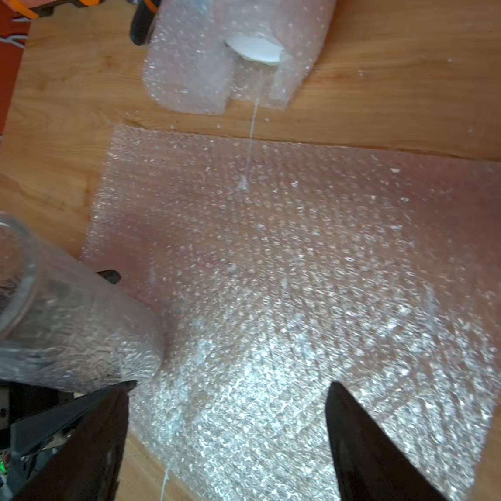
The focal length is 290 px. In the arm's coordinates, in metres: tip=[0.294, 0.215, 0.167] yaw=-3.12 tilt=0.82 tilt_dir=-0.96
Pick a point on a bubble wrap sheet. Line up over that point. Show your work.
Bubble wrap sheet: pixel (317, 265)
Where the gripper would land: (332, 338)
Gap right in the image ≈ -0.008 m
Gap up in the image ≈ 0.052 m
Image right, in the arm's axes = (cos(yaw), sin(yaw)) = (cos(-3.12), sin(-3.12)) = (-1.000, -0.022)
Image up, in the arm's axes = (-sin(yaw), cos(yaw)) = (0.022, -1.000)
Move = gap right × image right + gap up × image up = -0.008 × (-1.000, -0.022) + 0.052 × (0.022, -1.000) = (0.009, -0.052) m
Target = tip + move = (0.294, 0.215) + (0.009, -0.052) = (0.303, 0.163) m
Length of the move = √(0.009² + (-0.052)²) = 0.053 m
Lined up before the move (within 0.02 m)? 0.053 ≥ 0.02, so no
